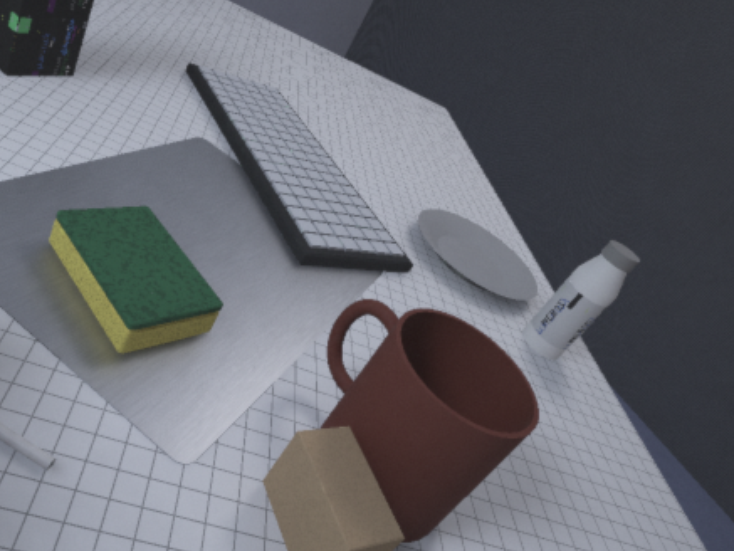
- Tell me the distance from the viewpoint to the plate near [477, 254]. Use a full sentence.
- The distance between the camera and the plate near [477, 254] comes out to 0.704m.
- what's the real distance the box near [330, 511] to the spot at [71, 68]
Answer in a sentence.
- The straight-line distance between the box near [330, 511] and the spot at [71, 68] is 0.490m.
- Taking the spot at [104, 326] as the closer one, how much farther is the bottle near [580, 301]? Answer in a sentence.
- The distance from the camera to the bottle near [580, 301] exceeds that to the spot at [104, 326] by 0.231m.
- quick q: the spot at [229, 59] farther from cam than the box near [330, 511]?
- yes
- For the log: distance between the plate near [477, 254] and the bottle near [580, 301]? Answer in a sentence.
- The vector from the plate near [477, 254] to the bottle near [580, 301] has a length of 0.162m.
